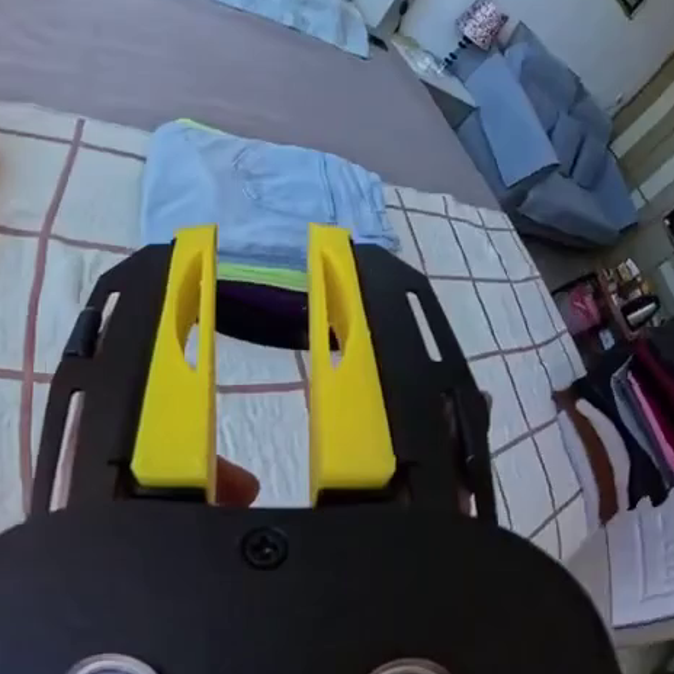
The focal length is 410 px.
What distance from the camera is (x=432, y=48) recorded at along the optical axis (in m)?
1.900

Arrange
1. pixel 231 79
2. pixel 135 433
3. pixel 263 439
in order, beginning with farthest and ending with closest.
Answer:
1. pixel 231 79
2. pixel 263 439
3. pixel 135 433

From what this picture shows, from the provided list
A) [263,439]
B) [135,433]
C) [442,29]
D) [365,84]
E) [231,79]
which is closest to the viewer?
[135,433]

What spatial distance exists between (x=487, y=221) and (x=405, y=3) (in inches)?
53.50

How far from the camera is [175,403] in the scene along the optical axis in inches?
2.91

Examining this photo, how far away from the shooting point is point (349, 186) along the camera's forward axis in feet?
1.969

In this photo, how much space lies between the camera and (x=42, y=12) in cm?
52.0

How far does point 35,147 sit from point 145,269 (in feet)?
1.779

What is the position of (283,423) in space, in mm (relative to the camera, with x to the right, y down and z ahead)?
(-61, 105, 492)

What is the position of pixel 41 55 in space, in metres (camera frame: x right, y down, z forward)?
(-0.531, -0.496, 0.485)

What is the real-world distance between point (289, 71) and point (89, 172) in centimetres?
72.0

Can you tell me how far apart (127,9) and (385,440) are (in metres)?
1.111

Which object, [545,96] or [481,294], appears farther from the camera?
[545,96]

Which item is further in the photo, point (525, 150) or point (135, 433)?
point (525, 150)

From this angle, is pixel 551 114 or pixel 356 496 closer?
pixel 356 496

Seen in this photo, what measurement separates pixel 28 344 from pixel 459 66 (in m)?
2.459

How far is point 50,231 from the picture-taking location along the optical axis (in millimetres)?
398

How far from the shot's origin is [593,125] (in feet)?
8.482

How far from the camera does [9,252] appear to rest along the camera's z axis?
35.9cm

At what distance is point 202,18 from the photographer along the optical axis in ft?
2.737

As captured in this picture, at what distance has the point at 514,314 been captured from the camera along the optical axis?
3.107 feet

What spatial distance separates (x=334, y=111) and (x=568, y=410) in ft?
3.046

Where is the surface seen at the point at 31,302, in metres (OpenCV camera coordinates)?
(-0.327, -0.022, 0.360)
